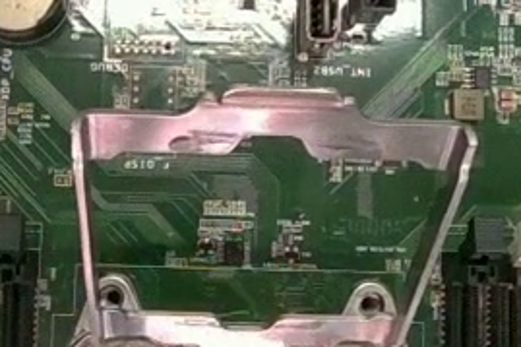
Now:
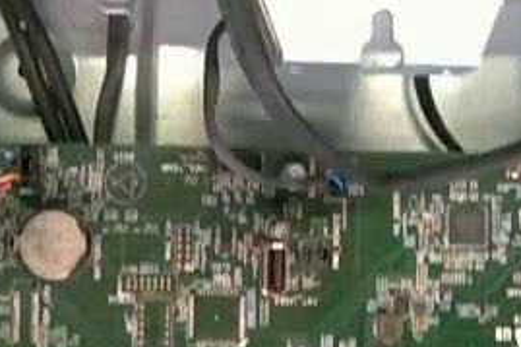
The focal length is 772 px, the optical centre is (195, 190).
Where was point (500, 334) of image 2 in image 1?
out of view
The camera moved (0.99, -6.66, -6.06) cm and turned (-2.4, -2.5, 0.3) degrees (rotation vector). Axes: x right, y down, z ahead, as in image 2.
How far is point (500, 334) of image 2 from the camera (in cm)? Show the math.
Match in image 1: out of view, so can't triangulate
Depth by eye ≈ 22.7 cm
